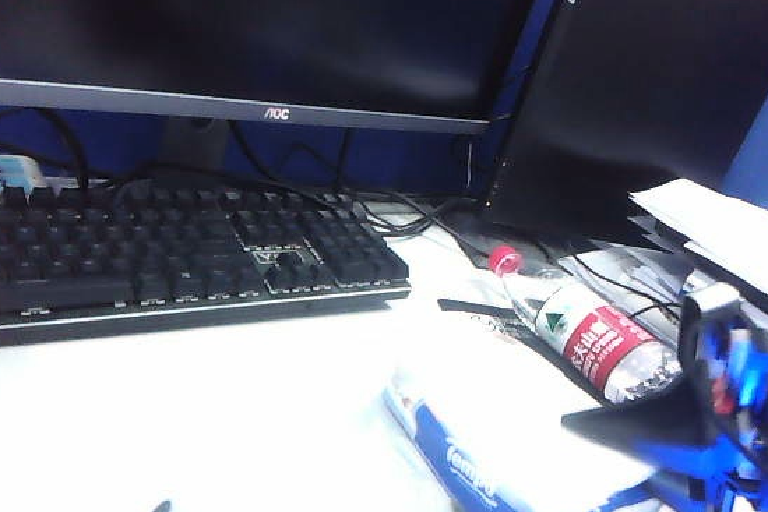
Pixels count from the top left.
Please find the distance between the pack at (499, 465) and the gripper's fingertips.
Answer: 10.8 inches
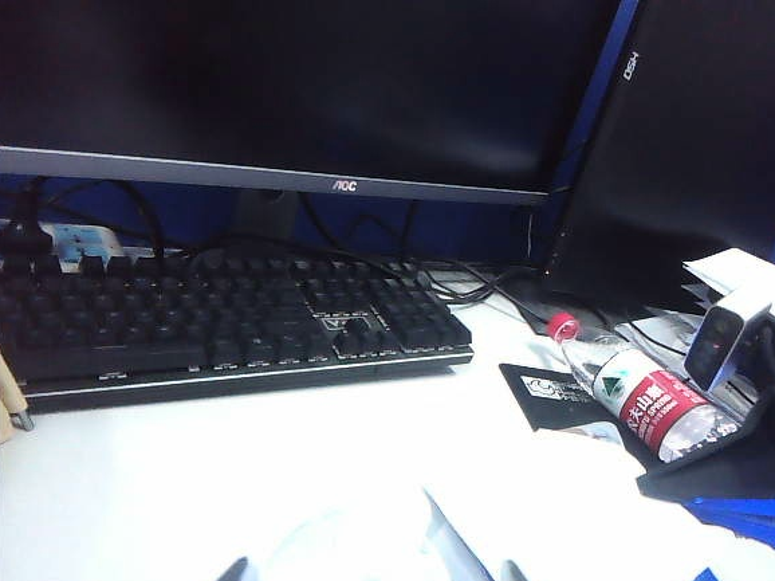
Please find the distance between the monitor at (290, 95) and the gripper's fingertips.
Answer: 16.8 inches
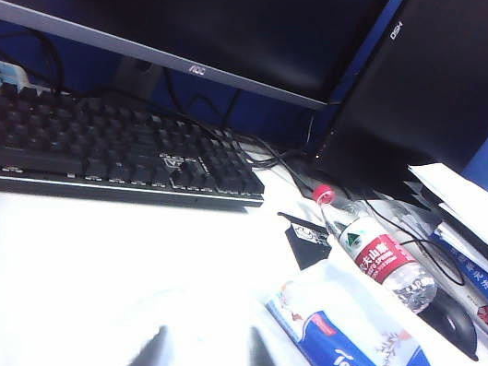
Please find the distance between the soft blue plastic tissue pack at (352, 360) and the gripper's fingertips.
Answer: 11.2 inches
